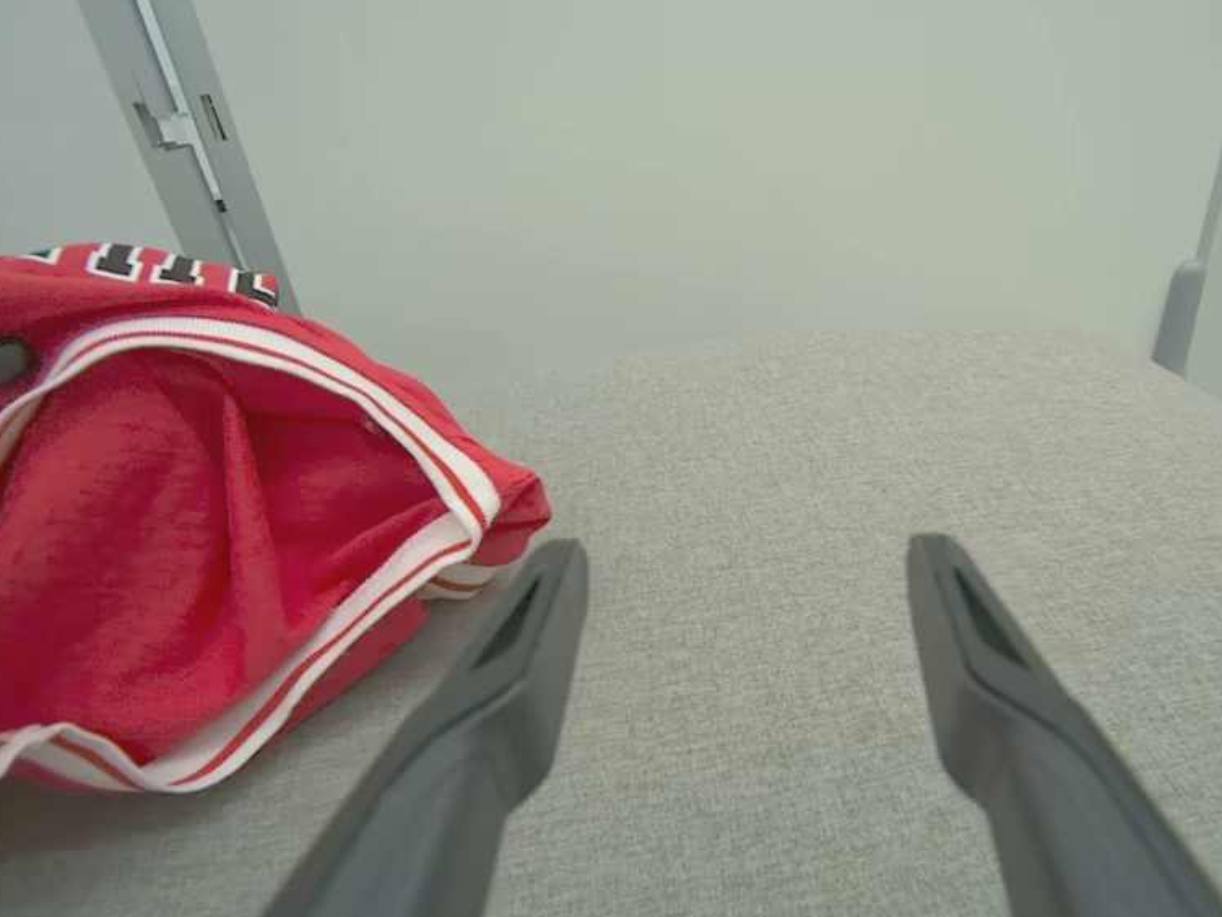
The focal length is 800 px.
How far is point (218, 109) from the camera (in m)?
0.634
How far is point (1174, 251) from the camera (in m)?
0.892
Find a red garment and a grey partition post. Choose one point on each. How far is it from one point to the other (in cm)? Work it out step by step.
Red garment: at (236, 488), depth ≈ 21.1 cm
Grey partition post: at (150, 33), depth ≈ 60.0 cm
Offset across the image ≈ 46.9 cm
Depth offset = 60.0 − 21.1 = 38.9 cm
Straight-line distance = √(offset across the image² + depth offset²) = √(46.9² + 38.9²) = 60.9 cm
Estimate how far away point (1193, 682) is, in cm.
24.1
